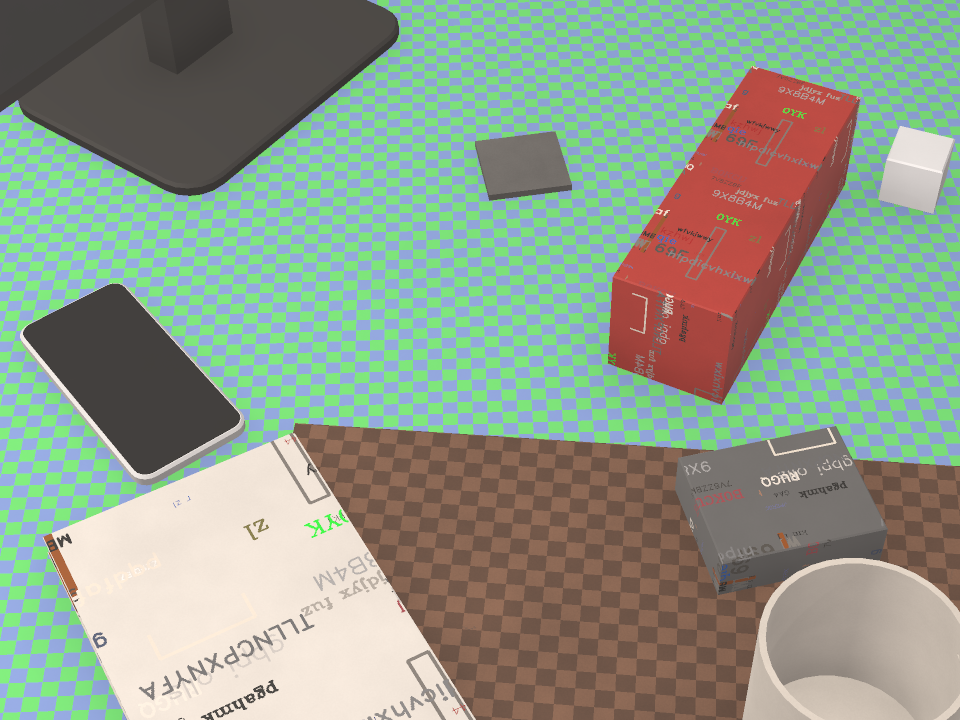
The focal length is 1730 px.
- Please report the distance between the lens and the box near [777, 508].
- About 34.1 inches.
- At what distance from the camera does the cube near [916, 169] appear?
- About 40.6 inches.
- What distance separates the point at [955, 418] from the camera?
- About 37.0 inches.
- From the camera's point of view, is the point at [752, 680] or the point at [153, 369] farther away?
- The point at [153, 369].
